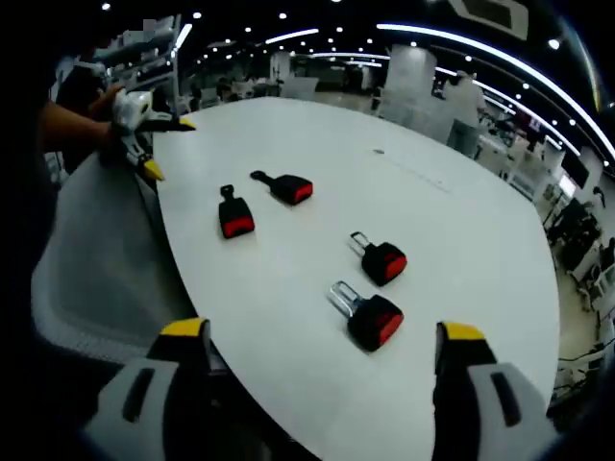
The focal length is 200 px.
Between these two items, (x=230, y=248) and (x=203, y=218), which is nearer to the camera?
(x=230, y=248)

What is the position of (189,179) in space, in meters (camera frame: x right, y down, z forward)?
(-0.269, -0.122, 0.368)

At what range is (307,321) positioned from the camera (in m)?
0.21

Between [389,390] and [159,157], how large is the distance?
2.365ft

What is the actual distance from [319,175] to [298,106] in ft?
3.16

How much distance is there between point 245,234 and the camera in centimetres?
28.4

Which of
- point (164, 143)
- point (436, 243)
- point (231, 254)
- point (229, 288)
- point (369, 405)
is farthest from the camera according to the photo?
point (164, 143)

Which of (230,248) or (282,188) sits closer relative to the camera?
(230,248)

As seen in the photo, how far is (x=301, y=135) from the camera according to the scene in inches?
24.90

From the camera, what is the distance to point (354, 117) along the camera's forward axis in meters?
1.06

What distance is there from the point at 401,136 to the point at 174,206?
106.9cm

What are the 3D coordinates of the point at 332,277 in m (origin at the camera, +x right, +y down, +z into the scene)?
(0.024, 0.053, 0.256)

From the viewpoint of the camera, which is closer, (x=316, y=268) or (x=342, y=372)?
(x=342, y=372)

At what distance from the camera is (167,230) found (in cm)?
26.3

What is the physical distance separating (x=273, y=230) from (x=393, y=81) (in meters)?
4.33

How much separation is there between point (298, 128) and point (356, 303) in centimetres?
69.1

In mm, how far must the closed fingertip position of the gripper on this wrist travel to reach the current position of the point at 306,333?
86

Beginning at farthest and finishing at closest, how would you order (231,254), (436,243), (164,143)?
(164,143), (436,243), (231,254)

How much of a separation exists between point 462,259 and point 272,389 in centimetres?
38.3

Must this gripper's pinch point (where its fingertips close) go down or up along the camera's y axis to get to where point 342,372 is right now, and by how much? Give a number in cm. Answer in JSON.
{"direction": "down", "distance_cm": 7.8}

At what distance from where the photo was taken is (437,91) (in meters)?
2.45

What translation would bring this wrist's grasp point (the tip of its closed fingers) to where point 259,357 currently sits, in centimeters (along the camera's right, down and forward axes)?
(-5.8, 6.0, 4.6)

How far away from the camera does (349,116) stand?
41.36 inches

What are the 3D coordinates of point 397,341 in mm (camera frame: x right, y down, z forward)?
(97, 125, 201)

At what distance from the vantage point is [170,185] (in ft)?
1.13

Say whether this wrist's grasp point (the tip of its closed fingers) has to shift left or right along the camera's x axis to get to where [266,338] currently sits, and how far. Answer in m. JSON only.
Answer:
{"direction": "left", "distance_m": 0.053}

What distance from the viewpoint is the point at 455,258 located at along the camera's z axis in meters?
0.32
